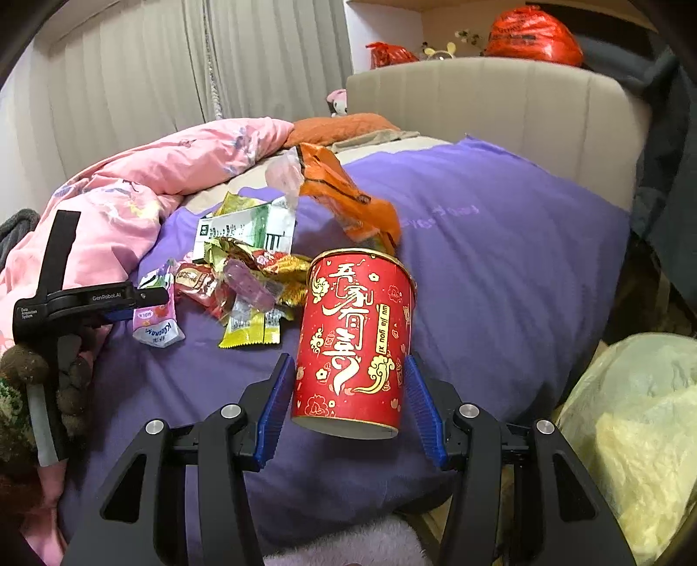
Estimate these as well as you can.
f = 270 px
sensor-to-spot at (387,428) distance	10 cm
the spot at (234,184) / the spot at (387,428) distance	75 cm
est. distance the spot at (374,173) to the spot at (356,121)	45 cm
